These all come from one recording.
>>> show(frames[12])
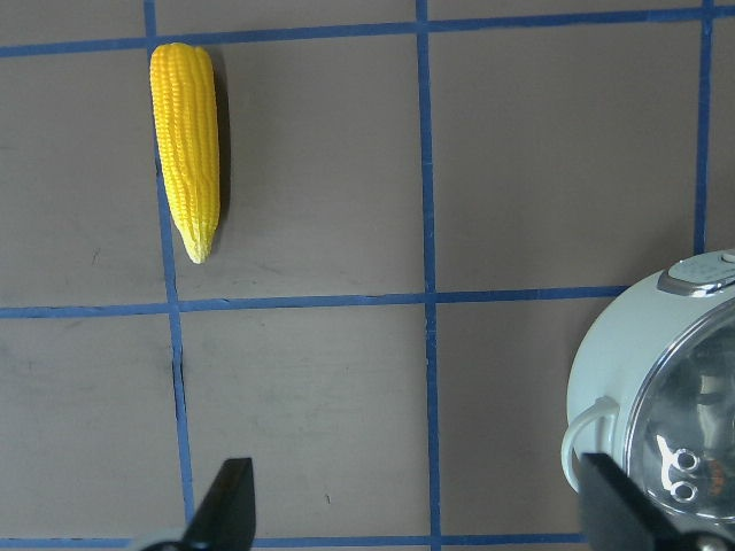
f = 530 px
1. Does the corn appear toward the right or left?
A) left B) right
A)
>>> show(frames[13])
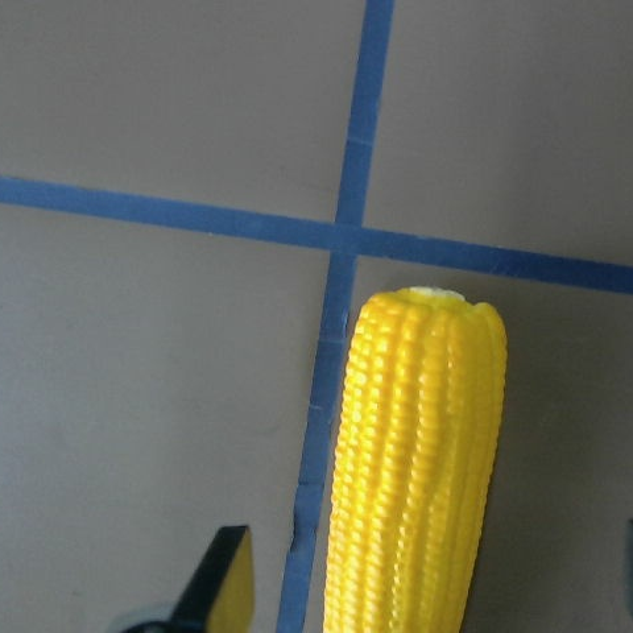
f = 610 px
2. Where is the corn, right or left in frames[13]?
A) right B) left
A)
